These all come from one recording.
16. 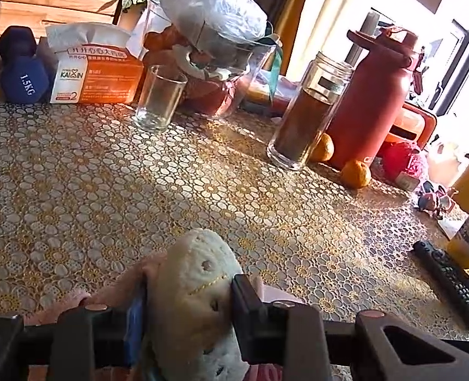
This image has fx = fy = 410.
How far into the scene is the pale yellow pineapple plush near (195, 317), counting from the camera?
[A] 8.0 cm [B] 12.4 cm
B
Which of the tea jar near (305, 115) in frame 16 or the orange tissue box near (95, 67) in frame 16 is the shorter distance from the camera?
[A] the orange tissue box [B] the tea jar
A
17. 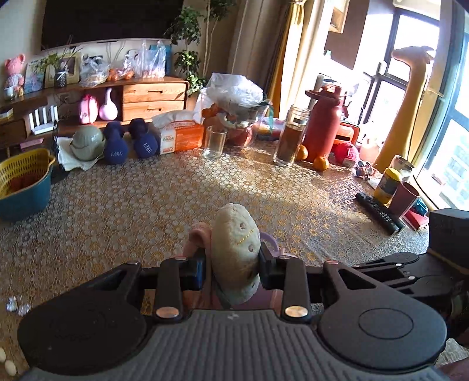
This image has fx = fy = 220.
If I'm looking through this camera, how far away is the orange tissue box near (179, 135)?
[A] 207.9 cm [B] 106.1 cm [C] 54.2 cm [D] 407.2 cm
C
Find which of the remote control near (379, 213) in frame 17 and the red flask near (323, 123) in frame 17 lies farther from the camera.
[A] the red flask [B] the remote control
A
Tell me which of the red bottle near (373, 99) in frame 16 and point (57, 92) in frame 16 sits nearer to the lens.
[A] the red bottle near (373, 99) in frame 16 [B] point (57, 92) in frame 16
B
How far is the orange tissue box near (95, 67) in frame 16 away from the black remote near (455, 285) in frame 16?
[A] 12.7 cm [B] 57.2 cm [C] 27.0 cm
B
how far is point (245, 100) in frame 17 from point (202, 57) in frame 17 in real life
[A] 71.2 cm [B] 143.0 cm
B
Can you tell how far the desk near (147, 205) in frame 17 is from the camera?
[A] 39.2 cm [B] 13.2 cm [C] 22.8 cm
A
